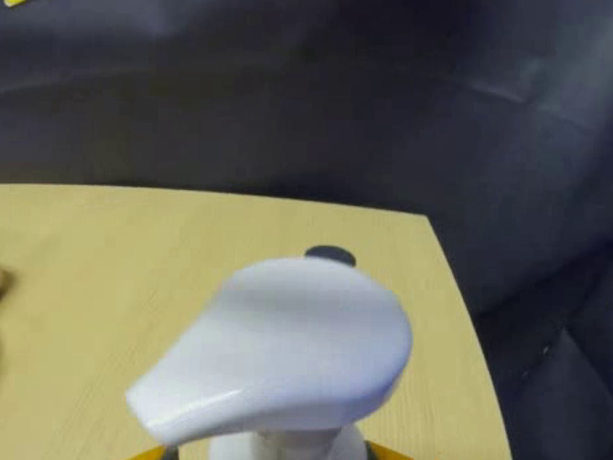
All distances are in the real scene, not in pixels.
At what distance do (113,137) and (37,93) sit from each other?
0.161 metres

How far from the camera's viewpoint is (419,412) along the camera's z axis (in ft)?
0.969

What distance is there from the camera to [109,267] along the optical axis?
1.395 feet

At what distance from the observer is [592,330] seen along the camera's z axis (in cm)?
71.9

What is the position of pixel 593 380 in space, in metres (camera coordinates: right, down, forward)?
(0.594, 0.307, 0.693)

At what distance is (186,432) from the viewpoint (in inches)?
2.72

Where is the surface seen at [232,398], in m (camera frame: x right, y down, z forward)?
(-0.013, 0.034, 0.072)

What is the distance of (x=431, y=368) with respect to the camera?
34.0 cm

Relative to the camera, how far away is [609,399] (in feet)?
2.109

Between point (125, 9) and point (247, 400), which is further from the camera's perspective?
point (125, 9)

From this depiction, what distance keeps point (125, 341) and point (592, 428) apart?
2.921 feet

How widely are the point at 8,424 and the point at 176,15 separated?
1.857ft

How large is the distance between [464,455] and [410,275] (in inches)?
9.29

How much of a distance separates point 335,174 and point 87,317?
41.0 cm

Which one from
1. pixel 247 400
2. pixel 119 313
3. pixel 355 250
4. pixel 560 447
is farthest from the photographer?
pixel 560 447

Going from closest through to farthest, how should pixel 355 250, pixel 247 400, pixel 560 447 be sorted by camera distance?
pixel 247 400 < pixel 355 250 < pixel 560 447

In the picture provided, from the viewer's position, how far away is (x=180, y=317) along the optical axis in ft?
1.200

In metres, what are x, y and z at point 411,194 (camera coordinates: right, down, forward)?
(0.159, -0.064, 0.647)

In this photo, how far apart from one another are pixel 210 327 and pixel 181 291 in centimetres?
33.0

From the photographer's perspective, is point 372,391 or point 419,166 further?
point 419,166

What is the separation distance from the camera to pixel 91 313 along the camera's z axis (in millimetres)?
358

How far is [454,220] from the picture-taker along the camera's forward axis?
667 millimetres

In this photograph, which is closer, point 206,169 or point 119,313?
point 119,313
